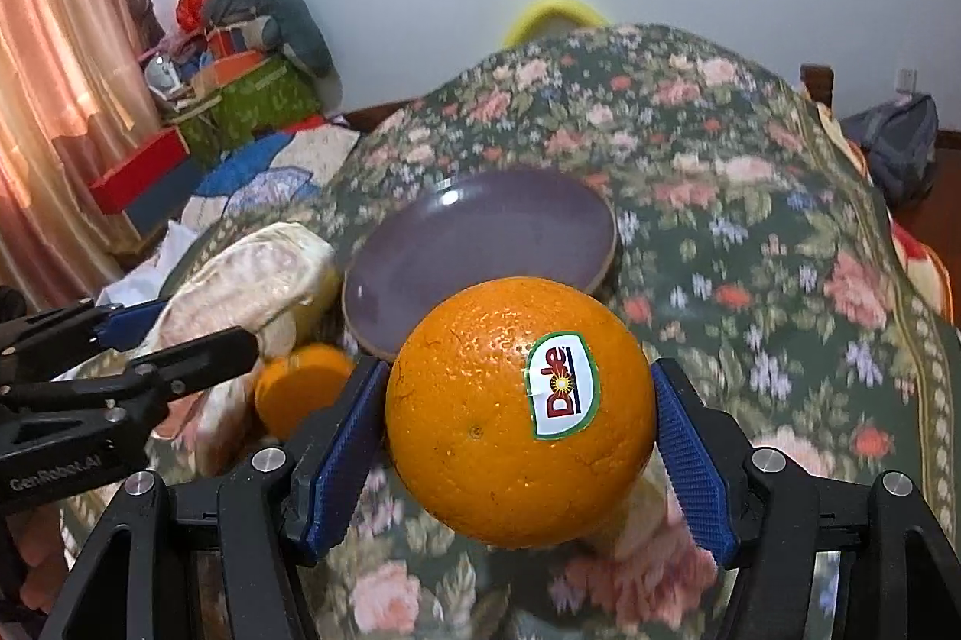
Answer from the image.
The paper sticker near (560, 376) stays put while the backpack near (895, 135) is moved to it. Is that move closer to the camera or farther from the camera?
Closer.
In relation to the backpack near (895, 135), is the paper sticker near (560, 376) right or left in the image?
Left.
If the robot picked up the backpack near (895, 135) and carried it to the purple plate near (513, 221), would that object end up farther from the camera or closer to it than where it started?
Closer.
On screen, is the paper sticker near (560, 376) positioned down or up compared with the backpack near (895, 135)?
Down.
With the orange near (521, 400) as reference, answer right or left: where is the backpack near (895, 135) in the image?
Right.
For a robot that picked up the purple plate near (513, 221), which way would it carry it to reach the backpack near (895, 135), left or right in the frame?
Right.
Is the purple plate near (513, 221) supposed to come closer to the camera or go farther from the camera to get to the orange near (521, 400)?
Closer.
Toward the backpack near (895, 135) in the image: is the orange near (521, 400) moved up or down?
Up.
